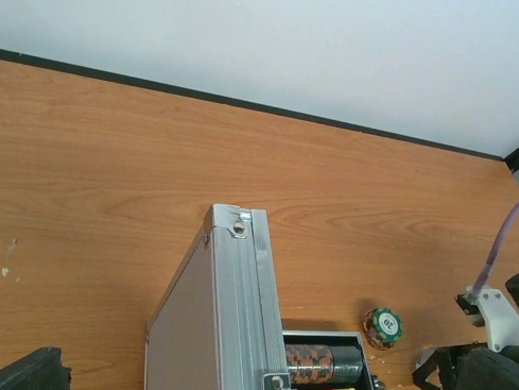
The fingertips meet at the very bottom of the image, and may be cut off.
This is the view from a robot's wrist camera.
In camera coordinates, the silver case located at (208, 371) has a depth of 18.9 centimeters.
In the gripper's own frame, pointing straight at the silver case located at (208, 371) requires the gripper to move down.
